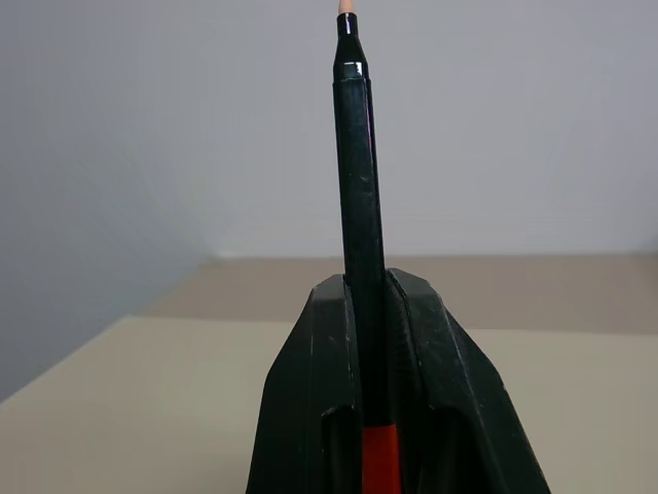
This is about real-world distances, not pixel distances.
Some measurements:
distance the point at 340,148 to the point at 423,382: 5.8 cm
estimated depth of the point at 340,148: 9.6 cm
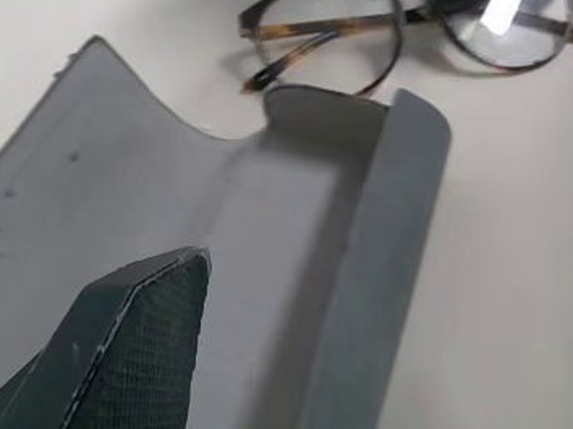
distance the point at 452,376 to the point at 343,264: 4.3 cm
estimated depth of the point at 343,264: 14.3 cm
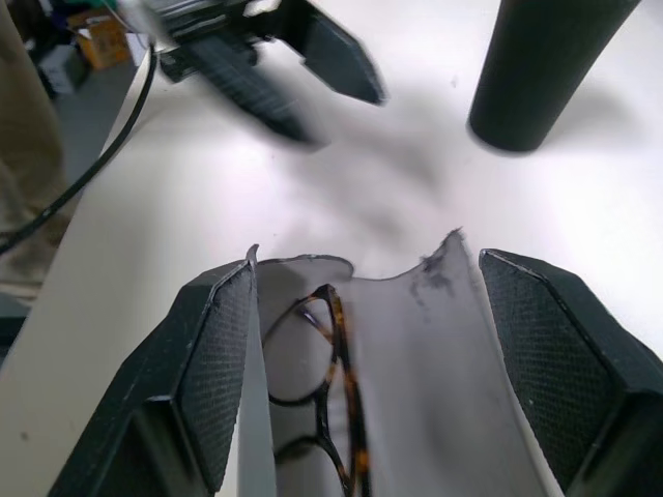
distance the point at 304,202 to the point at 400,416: 14.6 cm
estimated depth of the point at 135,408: 5.6 cm
